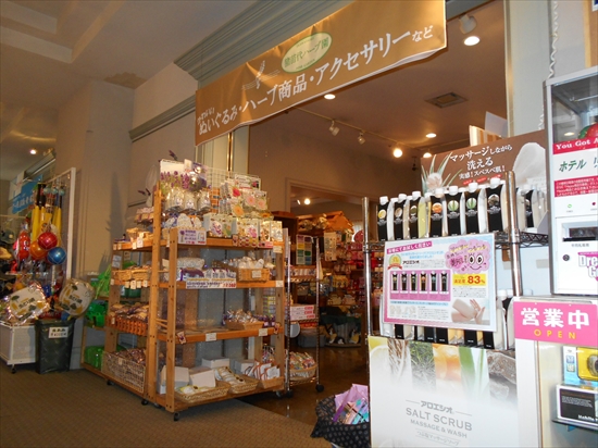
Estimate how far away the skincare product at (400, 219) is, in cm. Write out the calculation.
Endpoints: (400, 193), (397, 239)
Real size ≈ 17.6 cm
Apparent size = √((400 - 397)² + (239 - 193)²) = 46 px
Focal length ≈ 450 px
Distance = focal length · real size / apparent size = 450 · 17.6 / 46 = 172.2 cm
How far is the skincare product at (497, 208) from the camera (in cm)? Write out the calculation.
Endpoints: (494, 178), (497, 231)
Real size ≈ 17.3 cm
Apparent size = √((497 - 494)² + (231 - 178)²) = 53 px
Distance = focal length · real size / apparent size = 450 · 17.3 / 53 = 146.9 cm
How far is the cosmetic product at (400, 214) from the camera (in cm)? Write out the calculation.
Endpoints: (400, 193), (397, 239)
Real size ≈ 17.6 cm
Apparent size = √((400 - 397)² + (239 - 193)²) = 46 px
Distance = focal length · real size / apparent size = 450 · 17.6 / 46 = 172.2 cm
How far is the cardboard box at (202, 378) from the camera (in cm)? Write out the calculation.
Endpoints: (189, 377), (215, 377)
Real size ≈ 21.1 cm
Apparent size = 215 - 189 = 26 px
Distance = focal length · real size / apparent size = 450 · 21.1 / 26 = 365.2 cm
